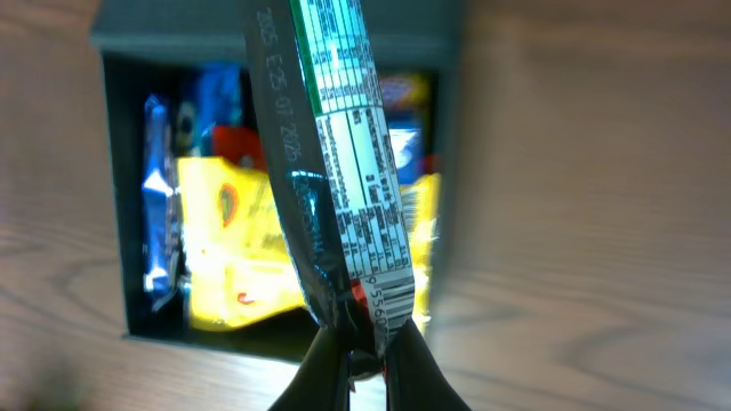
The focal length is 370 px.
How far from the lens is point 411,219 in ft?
0.617

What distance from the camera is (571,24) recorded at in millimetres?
232

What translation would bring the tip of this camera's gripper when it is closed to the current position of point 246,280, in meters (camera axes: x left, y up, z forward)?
(0.069, -0.011, 0.126)

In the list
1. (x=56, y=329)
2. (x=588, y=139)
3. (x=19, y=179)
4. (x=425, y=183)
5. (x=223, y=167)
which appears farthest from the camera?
(x=56, y=329)

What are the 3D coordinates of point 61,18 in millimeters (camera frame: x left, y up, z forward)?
(235, 144, 286)

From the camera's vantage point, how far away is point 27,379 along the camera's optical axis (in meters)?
0.366

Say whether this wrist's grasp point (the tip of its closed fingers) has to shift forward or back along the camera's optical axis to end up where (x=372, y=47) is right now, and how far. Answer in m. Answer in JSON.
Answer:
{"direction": "forward", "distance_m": 0.085}

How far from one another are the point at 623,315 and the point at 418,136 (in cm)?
20.1

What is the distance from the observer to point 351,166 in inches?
2.66

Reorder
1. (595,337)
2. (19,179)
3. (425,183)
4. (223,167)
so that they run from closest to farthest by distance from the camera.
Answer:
(425,183) < (223,167) < (595,337) < (19,179)

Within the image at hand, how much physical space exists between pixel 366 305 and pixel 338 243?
13 millimetres

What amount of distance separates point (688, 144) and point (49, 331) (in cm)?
54.4

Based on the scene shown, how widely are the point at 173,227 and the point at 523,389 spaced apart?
11.08 inches

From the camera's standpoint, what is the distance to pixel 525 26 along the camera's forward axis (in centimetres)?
23.7

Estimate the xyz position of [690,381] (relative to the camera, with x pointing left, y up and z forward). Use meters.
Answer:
(-0.235, -0.128, 0.263)

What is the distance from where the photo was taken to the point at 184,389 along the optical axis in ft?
1.109

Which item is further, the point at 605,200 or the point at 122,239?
the point at 605,200

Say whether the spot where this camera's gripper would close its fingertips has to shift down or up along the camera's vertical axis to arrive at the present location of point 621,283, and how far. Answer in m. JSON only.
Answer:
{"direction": "down", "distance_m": 0.021}

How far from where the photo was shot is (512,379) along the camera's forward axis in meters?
0.284

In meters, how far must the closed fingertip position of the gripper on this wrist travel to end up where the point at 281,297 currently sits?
0.134

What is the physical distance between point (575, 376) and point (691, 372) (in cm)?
7.6

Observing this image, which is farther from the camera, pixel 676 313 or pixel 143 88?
pixel 676 313

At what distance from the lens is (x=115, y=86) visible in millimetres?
210

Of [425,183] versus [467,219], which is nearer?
[425,183]

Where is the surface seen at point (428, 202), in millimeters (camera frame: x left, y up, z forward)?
(-34, 0, 187)

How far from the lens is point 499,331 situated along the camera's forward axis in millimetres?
279

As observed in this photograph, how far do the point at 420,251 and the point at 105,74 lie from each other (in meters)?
0.198
